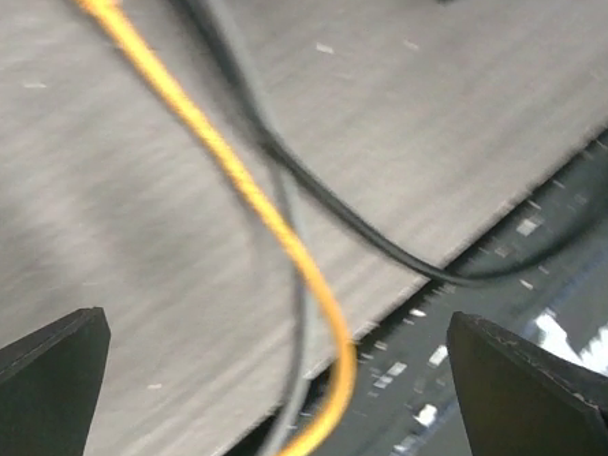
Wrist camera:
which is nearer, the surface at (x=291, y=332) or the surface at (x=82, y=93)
surface at (x=82, y=93)
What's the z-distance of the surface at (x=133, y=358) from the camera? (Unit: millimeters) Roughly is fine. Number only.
245
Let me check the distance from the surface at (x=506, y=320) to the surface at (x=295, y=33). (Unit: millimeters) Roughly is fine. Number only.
202
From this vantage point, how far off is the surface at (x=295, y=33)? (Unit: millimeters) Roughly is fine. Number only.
270
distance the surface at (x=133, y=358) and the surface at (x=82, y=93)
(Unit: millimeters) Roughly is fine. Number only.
109
